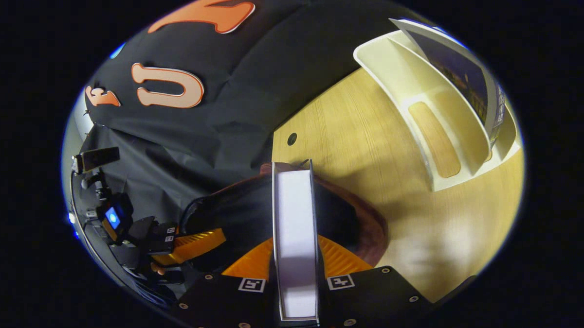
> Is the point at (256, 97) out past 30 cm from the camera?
yes
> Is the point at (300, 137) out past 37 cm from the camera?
yes
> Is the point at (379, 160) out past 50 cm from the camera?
no
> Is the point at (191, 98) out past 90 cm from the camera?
no
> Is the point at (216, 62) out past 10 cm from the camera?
yes
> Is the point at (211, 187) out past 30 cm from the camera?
yes
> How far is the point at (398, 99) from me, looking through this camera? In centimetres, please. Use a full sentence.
By my estimate, the point at (398, 99) is 24.0 cm from the camera.
